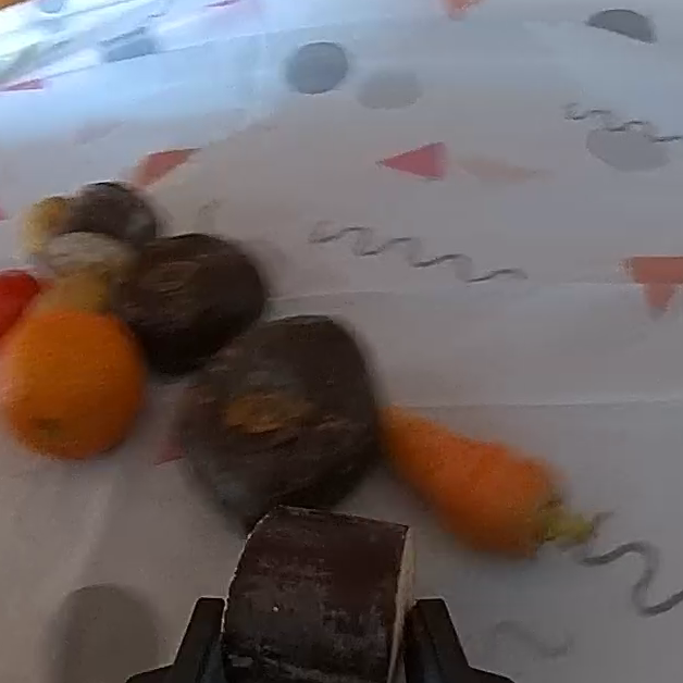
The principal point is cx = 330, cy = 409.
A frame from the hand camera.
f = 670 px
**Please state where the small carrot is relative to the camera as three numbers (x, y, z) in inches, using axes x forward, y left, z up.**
(5.0, -1.4, -0.5)

